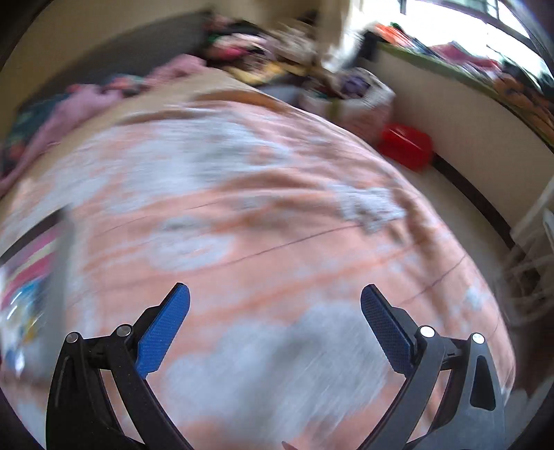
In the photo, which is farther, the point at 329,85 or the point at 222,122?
the point at 329,85

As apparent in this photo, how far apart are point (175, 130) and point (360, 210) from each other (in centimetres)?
36.9

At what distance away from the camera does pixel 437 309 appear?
119 millimetres

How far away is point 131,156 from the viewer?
30.1 centimetres

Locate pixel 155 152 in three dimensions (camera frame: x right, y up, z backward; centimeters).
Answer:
(-19.7, 12.3, -29.6)

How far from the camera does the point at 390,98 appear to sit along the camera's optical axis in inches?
36.72

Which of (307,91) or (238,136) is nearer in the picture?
(238,136)

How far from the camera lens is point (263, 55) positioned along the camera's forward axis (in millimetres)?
1066

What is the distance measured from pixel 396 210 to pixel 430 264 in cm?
6.1

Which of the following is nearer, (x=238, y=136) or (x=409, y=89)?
(x=238, y=136)

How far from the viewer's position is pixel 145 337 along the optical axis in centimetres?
6.2

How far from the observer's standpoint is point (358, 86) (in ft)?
3.178

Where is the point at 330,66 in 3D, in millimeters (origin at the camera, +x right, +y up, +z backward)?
(364, 1066, -1076)

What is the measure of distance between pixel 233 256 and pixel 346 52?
1.570m

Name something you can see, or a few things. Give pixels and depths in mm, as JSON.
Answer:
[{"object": "red box", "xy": [406, 145], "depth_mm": 1027}]

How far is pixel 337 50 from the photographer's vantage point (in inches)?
38.53

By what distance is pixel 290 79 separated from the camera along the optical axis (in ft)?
3.937

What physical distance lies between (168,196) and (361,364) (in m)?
0.238
